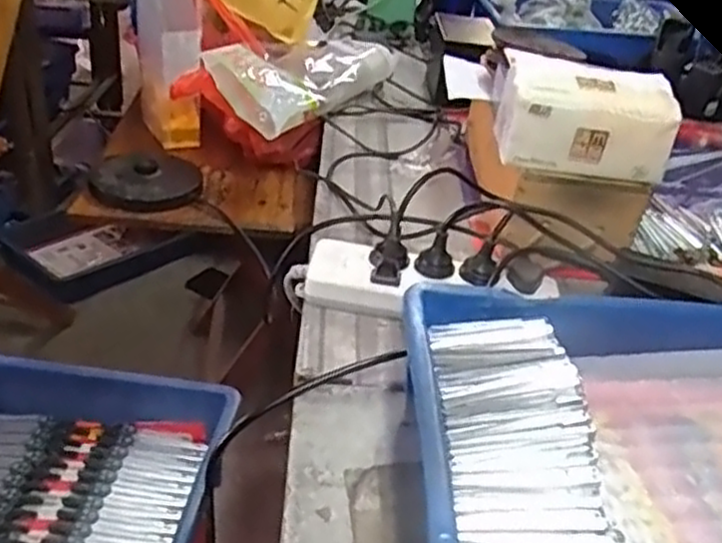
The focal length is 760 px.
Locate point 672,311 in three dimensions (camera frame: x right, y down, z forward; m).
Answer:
(0.244, 0.032, 0.591)

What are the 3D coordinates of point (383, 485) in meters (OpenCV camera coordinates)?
(0.015, 0.143, 0.507)

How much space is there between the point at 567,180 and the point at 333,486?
0.372 m

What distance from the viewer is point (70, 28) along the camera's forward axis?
5.953 feet

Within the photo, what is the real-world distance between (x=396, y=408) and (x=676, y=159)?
2.010ft

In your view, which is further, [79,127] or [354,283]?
[79,127]

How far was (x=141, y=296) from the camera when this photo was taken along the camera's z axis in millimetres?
1630

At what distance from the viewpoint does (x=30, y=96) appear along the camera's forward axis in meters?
1.683

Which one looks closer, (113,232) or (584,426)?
(584,426)

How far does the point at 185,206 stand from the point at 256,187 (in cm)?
11.1

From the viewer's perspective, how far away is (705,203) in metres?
0.921

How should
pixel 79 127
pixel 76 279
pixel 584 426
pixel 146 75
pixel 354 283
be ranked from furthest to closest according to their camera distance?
pixel 79 127 → pixel 76 279 → pixel 146 75 → pixel 354 283 → pixel 584 426

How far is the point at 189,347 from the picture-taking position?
1.552 meters

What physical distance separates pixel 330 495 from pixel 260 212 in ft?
1.788

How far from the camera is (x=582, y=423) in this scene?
1.532 ft

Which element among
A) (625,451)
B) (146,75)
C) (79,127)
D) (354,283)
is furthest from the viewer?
(79,127)

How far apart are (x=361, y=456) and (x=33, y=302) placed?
1.208m

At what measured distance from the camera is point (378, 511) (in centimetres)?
48.8

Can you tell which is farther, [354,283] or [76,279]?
[76,279]

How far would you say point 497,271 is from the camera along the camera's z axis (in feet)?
2.189

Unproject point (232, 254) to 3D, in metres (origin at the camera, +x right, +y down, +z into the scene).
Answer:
(-0.295, -0.040, 1.741)

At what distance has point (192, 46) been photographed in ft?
3.248

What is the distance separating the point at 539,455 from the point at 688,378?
0.699ft
